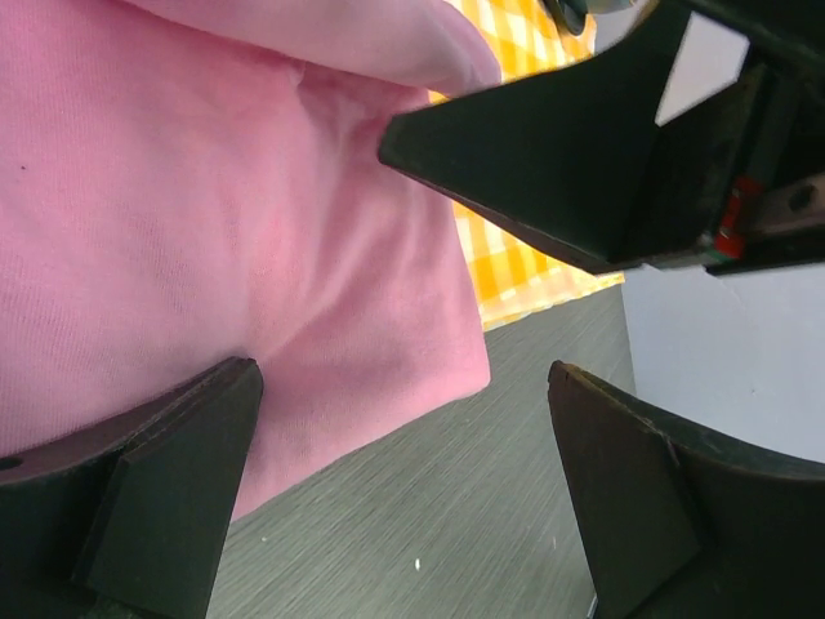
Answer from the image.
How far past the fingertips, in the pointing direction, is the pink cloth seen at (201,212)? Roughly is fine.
0.02 m
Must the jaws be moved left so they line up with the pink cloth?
yes
